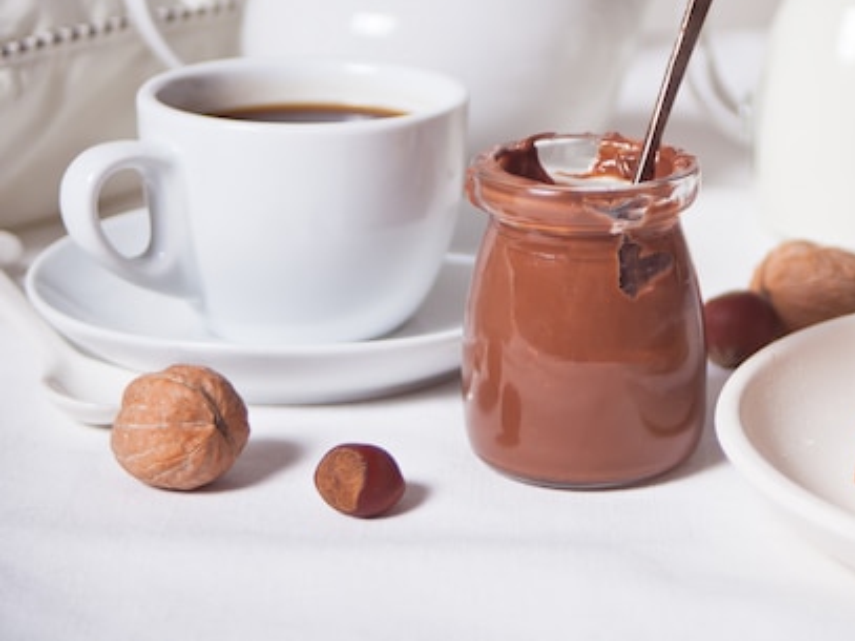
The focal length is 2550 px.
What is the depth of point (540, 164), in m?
0.715
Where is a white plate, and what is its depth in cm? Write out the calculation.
Position in the image: (246, 366)
Edge pixels: (28, 295), (456, 362)
Apparent span = sqrt((456 - 28)^2 + (362 - 295)^2) = 433 px
Real span: about 12.5 cm
Distance from the camera = focal length * real span / apparent span = 2550 * 12.5 / 433 = 73.6 cm
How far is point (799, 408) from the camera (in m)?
0.706
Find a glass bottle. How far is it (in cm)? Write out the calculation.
Position in the image: (585, 316)
Edge pixels: (576, 135), (589, 484)
Apparent span = sqrt((589 - 576)^2 + (484 - 135)^2) = 349 px
Real span: about 9.3 cm
Distance from the camera = focal length * real span / apparent span = 2550 * 9.3 / 349 = 68.0 cm
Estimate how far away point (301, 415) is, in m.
0.734
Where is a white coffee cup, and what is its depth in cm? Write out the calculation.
Position in the image: (286, 194)
Edge pixels: (64, 207), (459, 185)
Apparent span = sqrt((459 - 64)^2 + (207 - 185)^2) = 396 px
Real span: about 11.5 cm
Distance from the camera = focal length * real span / apparent span = 2550 * 11.5 / 396 = 74.1 cm
